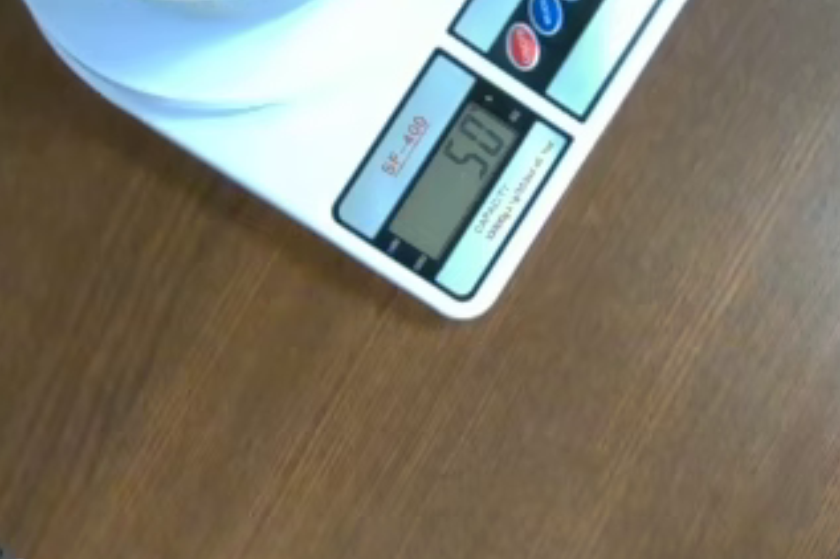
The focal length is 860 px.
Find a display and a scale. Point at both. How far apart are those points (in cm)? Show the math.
Display: at (472, 152), depth ≈ 29.1 cm
Scale: at (401, 107), depth ≈ 28.8 cm
Difference across the image ≈ 2.8 cm
Depth difference = 29.1 − 28.8 = 0.3 cm
Total distance = √(difference across the image² + depth difference²) = √(2.8² + 0.3²) = 2.8 cm
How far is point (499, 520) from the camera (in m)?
0.303
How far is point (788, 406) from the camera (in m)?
0.302
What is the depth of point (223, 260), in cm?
30.9
